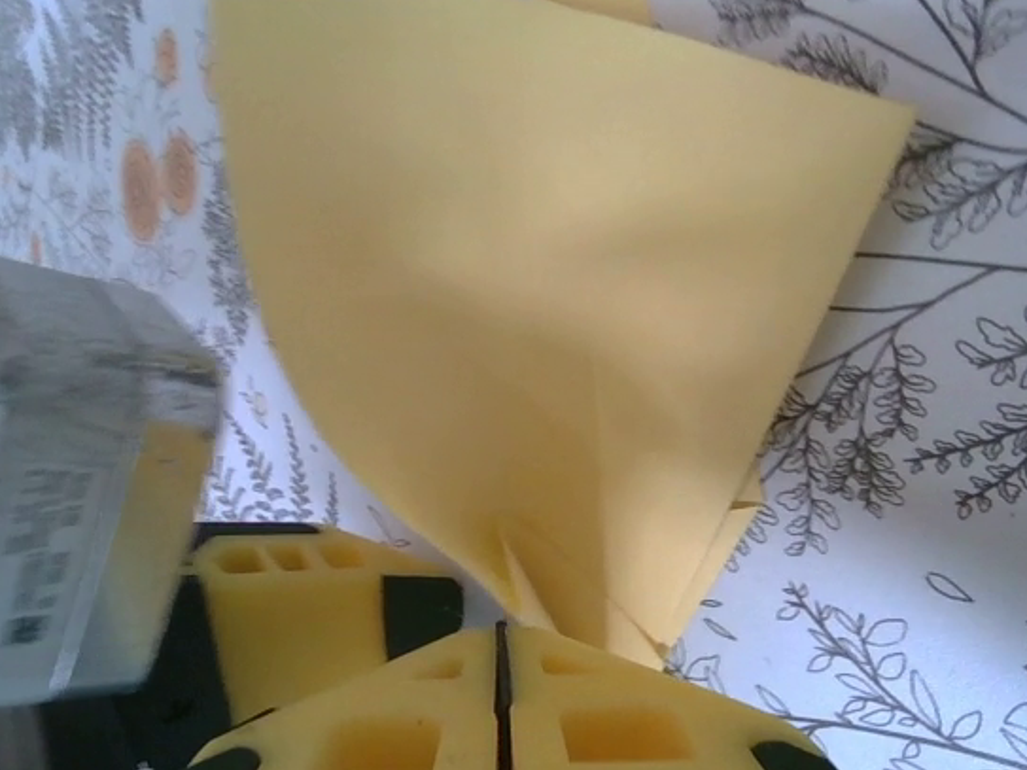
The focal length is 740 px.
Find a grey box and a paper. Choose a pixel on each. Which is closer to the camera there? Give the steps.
Grey box: pixel (53, 494), depth ~ 7.8 cm
Paper: pixel (524, 286), depth ~ 13.4 cm
Depths: 7.8 < 13.4
Closer to the camera: grey box
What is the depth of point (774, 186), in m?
0.104
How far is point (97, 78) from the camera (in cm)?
30.7
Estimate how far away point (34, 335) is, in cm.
7.3
